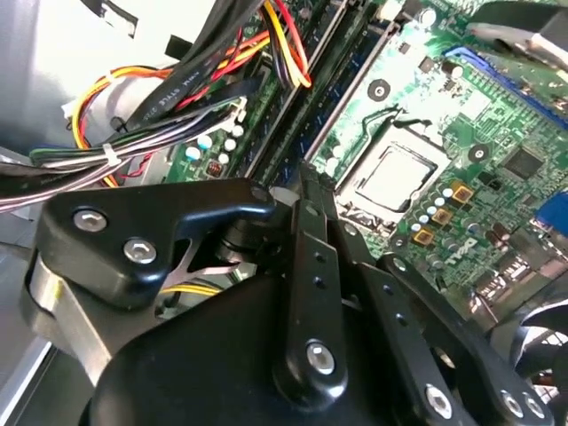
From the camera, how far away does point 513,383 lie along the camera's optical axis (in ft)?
0.28

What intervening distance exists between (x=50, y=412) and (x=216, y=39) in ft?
0.70

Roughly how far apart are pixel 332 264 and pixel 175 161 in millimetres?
138

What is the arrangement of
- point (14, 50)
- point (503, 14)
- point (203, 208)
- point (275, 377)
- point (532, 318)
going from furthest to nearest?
point (532, 318), point (14, 50), point (503, 14), point (203, 208), point (275, 377)

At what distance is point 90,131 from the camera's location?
0.20 meters

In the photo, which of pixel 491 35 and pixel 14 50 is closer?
pixel 491 35

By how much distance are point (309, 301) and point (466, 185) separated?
0.18 m

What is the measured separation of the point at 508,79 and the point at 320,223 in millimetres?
128

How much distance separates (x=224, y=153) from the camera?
189 millimetres

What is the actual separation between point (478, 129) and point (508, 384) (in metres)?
0.15

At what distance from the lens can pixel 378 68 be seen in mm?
175

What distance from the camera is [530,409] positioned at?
0.08m

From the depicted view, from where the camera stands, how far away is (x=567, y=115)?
0.548 ft

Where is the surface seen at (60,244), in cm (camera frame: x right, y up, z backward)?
(-4.2, -0.6, -6.6)

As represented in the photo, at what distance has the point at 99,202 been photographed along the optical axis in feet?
0.26

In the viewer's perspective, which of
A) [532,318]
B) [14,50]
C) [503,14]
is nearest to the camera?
[503,14]

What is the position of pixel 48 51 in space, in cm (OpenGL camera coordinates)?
(-12.4, 8.5, -18.5)

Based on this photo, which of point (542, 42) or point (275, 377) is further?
point (542, 42)

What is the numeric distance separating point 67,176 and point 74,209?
70 millimetres

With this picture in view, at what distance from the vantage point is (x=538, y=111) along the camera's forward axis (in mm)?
193

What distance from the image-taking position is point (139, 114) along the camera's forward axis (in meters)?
0.13

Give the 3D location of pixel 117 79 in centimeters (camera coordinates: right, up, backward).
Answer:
(-8.9, 7.1, -19.0)
